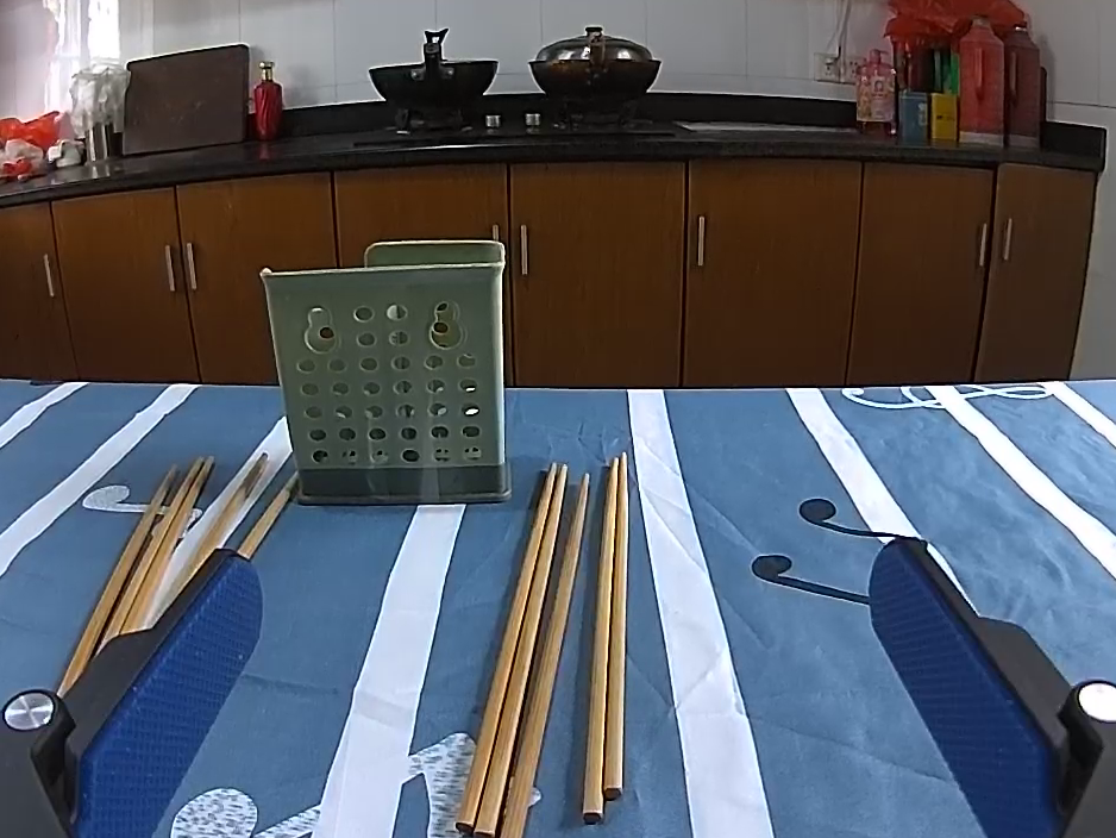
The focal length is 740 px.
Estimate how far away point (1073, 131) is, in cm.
161.4
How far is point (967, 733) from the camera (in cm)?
7.2
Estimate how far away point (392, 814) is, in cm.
21.1
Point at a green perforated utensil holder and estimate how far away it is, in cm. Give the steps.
Pixel: (392, 380)
Endpoints: (277, 375), (504, 370)
Apparent size = √((504 - 277)² + (375 - 370)²) = 227 px
True size ≈ 12.8 cm
Depth = focal length × true size / apparent size = 740 × 12.8 / 227 = 41.7 cm
